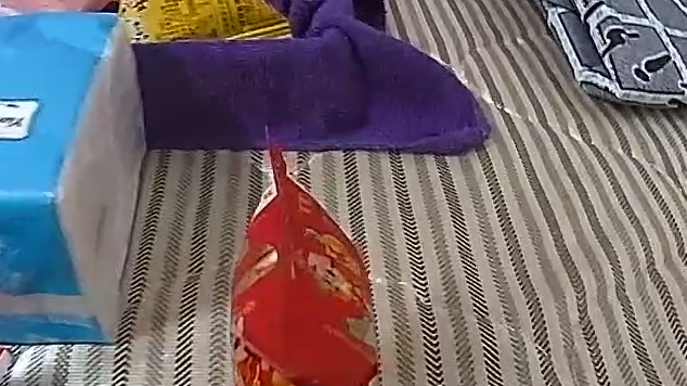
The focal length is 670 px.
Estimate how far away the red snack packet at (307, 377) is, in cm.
9.4
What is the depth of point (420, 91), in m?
0.226
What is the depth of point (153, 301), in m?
0.177
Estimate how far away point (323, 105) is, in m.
0.217
